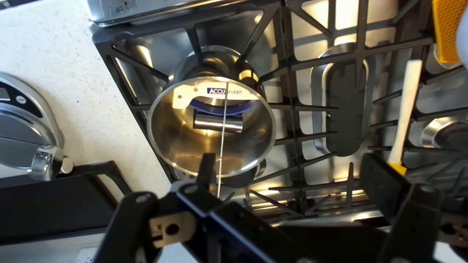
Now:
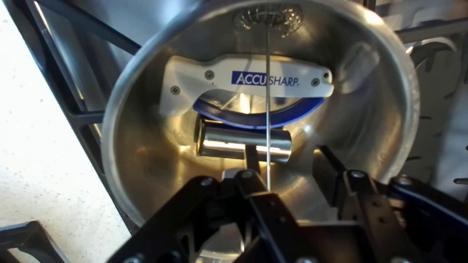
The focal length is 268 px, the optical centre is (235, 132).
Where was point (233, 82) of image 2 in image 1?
[208, 92]
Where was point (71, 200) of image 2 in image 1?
[131, 150]
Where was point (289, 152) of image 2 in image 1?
[241, 127]
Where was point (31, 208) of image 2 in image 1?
[110, 153]
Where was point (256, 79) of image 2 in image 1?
[219, 91]
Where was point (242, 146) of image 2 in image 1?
[215, 124]
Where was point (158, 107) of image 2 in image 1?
[172, 104]
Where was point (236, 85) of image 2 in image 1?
[209, 94]
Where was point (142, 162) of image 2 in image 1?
[164, 132]
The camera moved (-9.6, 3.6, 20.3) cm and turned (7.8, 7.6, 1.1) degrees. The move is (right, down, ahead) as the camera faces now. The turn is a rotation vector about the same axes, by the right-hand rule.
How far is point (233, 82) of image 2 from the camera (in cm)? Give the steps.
In image 1: (208, 92)
Lens distortion: small
Corrected for the turn = (208, 92) rotated by (-7.8, -7.6, -1.1) degrees = (171, 129)
Parallax in x = 171 - 233 = -62 px
Pixels from centre = 171 - 235 = -64 px
Depth = (focal length · move right - pixels from centre · move ahead) / parallax = (268 · (-9.6) - (-64) · 20.3) / (-62) = (-2572.8 - (-1299.2)) / (-62) = -1273.6 / (-62) = 20.5 cm
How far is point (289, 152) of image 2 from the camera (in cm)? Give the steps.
In image 1: (241, 127)
Lens distortion: small
Corrected for the turn = (241, 127) rotated by (-7.8, -7.6, -1.1) degrees = (205, 164)
Parallax in x = 205 - 289 = -84 px
Pixels from centre = 205 - 235 = -30 px
Depth = (focal length · move right - pixels from centre · move ahead) / parallax = (268 · (-9.6) - (-30) · 20.3) / (-84) = (-2572.8 - (-609)) / (-84) = -1963.8 / (-84) = 23.4 cm
